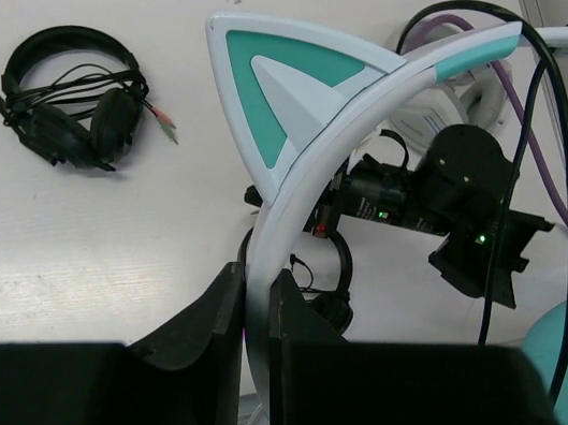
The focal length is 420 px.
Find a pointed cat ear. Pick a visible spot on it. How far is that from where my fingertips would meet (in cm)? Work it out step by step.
Where the fingertips would meet: at (258, 274), depth ≈ 14.9 cm
Pointed cat ear: at (287, 73), depth ≈ 10.6 cm
Forward = object depth − fingertip depth = 10.6 − 14.9 = -4.3 cm
Right of the fingertips ≈ 0.9 cm
Down from the fingertips ≈ -5.5 cm
Straight-line distance = √(forward² + right² + down²) = √((-4.3)² + 0.9² + (-5.5)²) = 7.0 cm
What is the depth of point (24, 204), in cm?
50.0
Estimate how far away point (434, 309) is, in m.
0.598
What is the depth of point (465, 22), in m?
0.699
